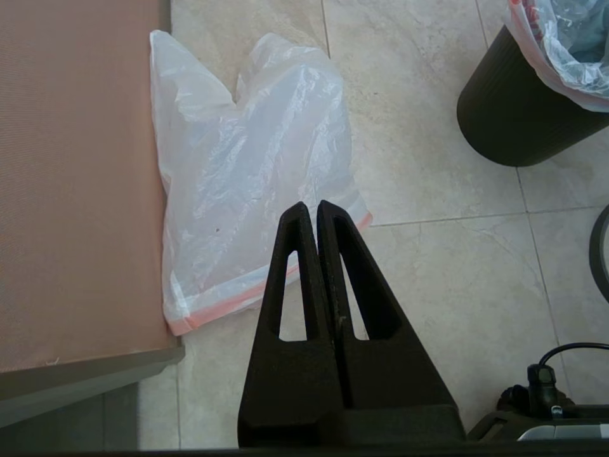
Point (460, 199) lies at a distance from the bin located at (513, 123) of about 14.7 cm.
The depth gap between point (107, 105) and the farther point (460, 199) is 30.1 cm.
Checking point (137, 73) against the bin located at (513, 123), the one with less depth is point (137, 73).
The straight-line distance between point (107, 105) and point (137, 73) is 14.7 cm.
